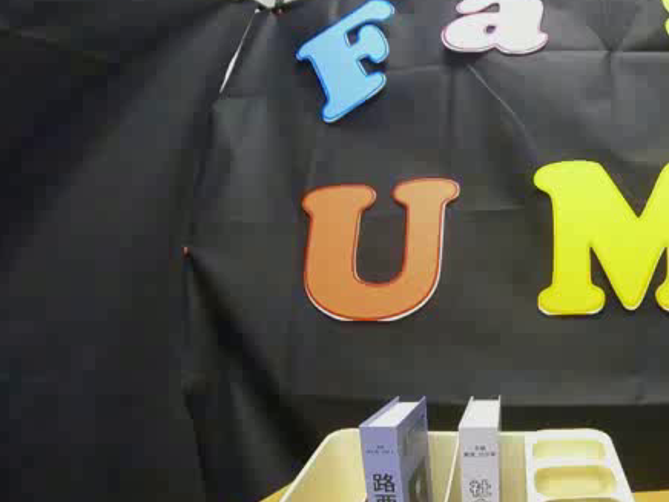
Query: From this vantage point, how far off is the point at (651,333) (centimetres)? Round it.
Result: Looks like 62 centimetres.
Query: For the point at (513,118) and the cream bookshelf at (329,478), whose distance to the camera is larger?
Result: The point at (513,118) is further away.
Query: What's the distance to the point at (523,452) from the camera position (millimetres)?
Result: The point at (523,452) sits about 472 millimetres away.
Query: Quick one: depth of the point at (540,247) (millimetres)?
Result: Somewhere near 738 millimetres.
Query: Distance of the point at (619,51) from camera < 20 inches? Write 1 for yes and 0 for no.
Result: 0
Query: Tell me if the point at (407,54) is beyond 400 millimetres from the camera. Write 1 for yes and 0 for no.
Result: 1
